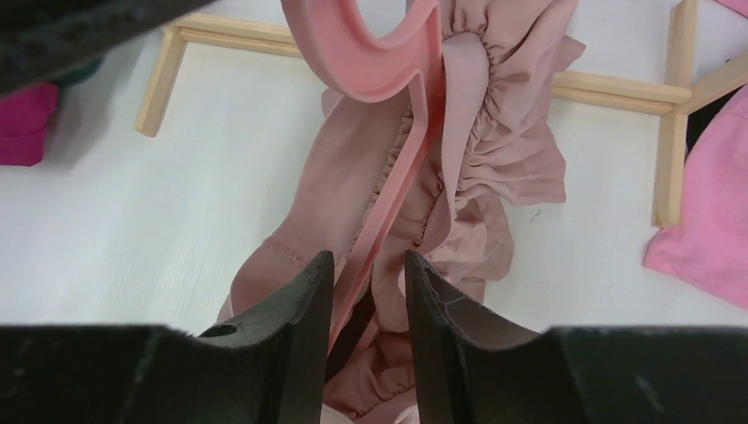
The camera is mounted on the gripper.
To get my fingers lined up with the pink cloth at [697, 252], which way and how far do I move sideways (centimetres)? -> About 34 cm to the right.
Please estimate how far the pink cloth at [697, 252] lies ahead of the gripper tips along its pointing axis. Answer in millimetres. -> Roughly 137 mm.
